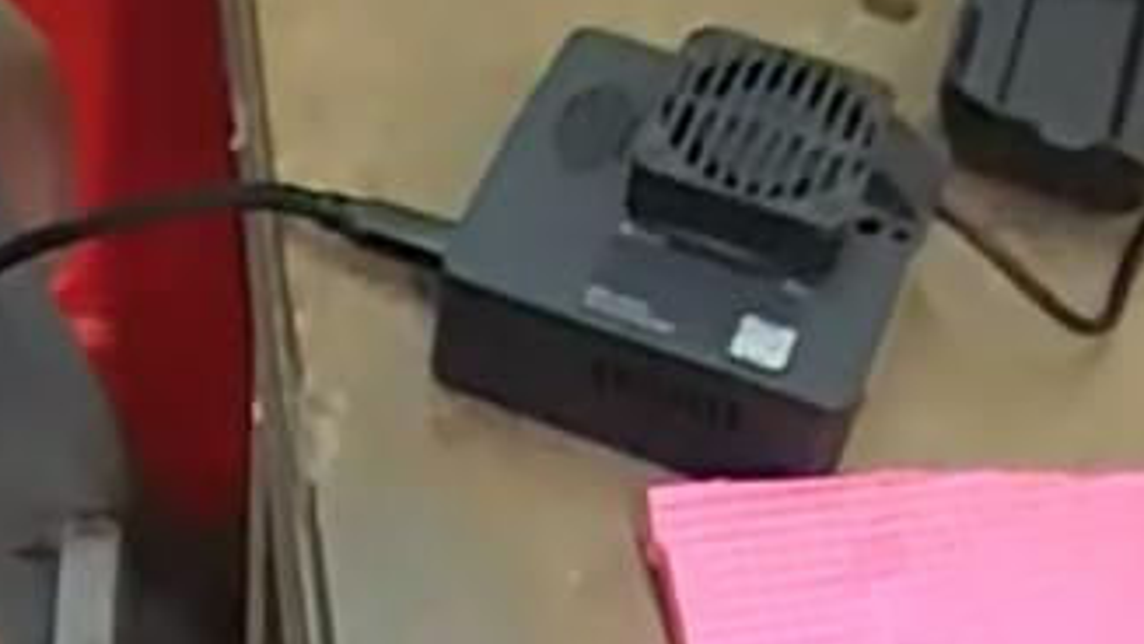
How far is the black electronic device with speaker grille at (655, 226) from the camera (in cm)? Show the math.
Endpoints: (483, 174), (888, 330)
Actual size ~ 8.0 cm
Apparent size = sqrt((888 - 483)**2 + (330 - 174)**2) = 434 px
Focal length ~ 2290 px
Depth = focal length * actual size / apparent size = 2290 * 8.0 / 434 = 42.2 cm
